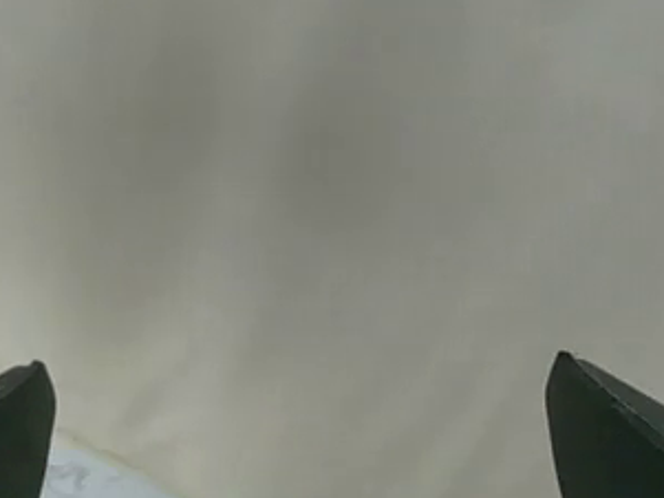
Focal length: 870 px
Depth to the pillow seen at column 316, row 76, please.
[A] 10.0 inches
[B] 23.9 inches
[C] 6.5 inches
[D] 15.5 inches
A

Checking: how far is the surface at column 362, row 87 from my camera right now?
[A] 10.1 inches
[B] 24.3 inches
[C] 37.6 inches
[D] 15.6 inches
A

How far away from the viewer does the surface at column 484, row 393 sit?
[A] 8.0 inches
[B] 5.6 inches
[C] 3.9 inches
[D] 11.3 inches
D

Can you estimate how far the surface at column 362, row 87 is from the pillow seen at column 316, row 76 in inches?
0.6 inches

